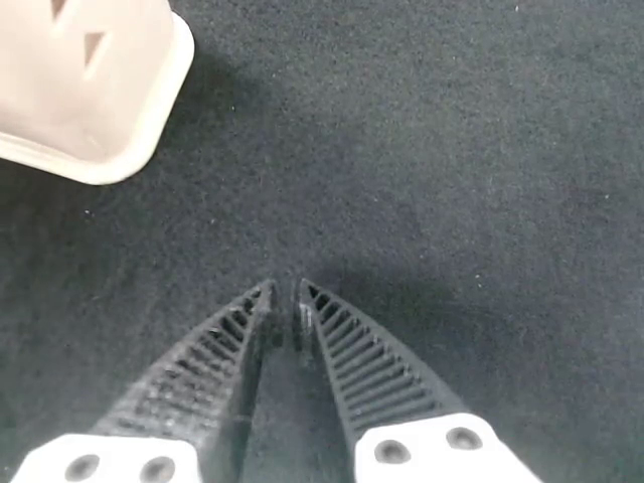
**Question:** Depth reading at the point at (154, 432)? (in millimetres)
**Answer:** 78 mm

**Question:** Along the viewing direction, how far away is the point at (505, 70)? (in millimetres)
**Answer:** 159 mm

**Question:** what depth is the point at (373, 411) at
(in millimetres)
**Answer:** 84 mm

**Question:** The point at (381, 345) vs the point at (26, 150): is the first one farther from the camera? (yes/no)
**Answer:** No

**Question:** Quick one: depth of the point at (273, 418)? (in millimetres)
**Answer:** 125 mm

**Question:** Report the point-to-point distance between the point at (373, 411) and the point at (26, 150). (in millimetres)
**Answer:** 128 mm

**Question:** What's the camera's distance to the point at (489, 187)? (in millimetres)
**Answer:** 148 mm

